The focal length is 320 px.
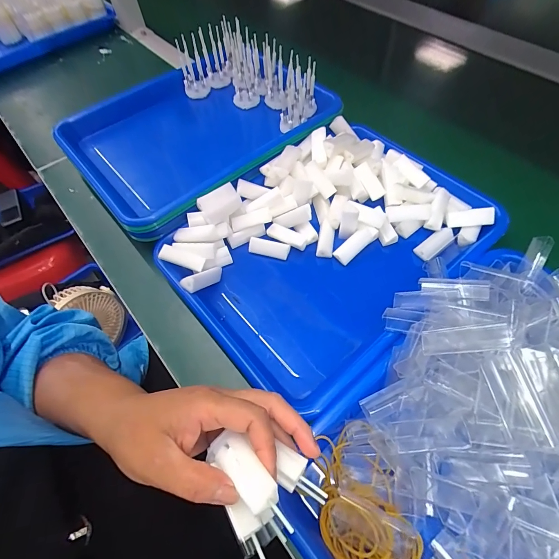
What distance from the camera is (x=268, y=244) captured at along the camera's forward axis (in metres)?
0.37

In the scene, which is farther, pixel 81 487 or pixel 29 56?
pixel 29 56

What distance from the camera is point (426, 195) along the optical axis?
1.218ft

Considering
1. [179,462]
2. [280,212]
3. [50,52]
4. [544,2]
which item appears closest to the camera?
[179,462]

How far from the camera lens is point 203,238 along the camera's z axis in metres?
0.35

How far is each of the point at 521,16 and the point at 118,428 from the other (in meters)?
1.94

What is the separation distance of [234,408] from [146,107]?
0.46 m

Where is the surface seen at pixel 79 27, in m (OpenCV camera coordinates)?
(-0.394, -0.496, 0.631)

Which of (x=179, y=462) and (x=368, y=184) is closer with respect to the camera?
(x=179, y=462)

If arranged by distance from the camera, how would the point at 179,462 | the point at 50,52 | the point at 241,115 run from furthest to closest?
the point at 50,52 → the point at 241,115 → the point at 179,462

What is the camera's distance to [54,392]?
25.9 cm

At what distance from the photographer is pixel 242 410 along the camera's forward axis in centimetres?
20.2

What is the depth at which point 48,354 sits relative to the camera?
29.3cm

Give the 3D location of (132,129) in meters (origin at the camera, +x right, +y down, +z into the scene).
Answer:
(-0.221, -0.226, 0.481)

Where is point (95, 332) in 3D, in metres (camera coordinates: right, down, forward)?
(-0.188, 0.054, 0.326)

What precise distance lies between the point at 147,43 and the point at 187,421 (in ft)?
2.35

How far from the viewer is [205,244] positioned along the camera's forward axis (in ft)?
1.13

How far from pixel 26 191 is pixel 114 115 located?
599mm

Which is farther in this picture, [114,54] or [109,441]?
[114,54]

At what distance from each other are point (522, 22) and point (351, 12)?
1050 mm

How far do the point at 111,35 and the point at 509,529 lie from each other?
91.7 centimetres

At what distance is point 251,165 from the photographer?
388mm

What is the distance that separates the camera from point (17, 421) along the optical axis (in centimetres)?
22.1
